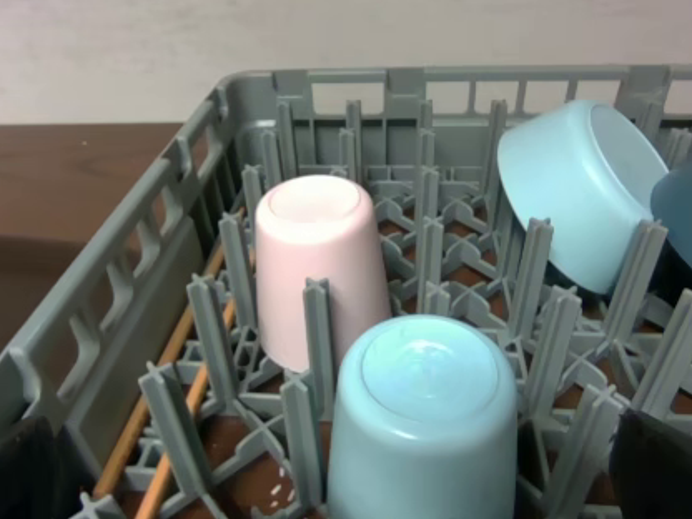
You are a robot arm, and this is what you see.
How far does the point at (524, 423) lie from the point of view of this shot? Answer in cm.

26.6cm

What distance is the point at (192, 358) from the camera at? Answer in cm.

30.9cm

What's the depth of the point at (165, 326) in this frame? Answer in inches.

12.3in

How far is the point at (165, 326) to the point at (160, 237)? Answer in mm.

52mm

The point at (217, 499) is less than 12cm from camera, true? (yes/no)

no

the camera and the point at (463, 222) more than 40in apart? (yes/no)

no

